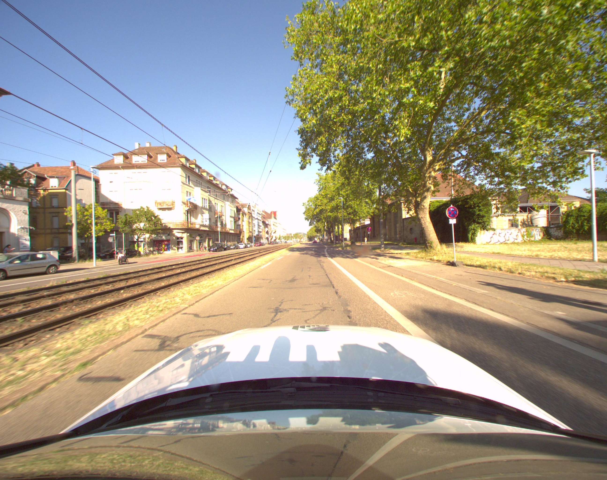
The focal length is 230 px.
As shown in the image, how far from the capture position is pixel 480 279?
7664 mm

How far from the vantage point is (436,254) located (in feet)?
48.1

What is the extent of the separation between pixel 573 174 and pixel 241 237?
75.7 meters

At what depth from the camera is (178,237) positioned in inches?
1618

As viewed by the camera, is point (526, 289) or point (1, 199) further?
point (1, 199)

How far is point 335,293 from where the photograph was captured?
6545 millimetres

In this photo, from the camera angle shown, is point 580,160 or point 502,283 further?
point 580,160

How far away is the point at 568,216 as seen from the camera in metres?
25.6

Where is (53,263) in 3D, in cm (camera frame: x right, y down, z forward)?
(-1745, 170, 1561)

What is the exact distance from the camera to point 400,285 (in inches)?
302

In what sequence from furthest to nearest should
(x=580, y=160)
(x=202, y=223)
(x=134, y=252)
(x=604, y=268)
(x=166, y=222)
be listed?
(x=202, y=223) → (x=166, y=222) → (x=134, y=252) → (x=580, y=160) → (x=604, y=268)

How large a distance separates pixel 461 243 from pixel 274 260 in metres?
21.0

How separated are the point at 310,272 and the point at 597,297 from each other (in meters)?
8.71

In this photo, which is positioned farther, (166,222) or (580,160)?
(166,222)

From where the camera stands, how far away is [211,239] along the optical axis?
5242 cm

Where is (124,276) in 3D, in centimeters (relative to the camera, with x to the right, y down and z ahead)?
(-942, 191, 1170)

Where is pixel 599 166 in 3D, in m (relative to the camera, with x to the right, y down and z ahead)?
(15.60, -3.81, 12.13)

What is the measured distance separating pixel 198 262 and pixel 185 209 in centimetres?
2644

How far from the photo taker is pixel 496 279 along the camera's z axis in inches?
302

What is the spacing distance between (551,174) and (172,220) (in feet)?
153

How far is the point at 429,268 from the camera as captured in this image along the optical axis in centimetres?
1073

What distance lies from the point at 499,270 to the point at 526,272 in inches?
40.5

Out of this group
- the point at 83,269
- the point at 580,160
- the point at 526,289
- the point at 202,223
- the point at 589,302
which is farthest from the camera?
the point at 202,223
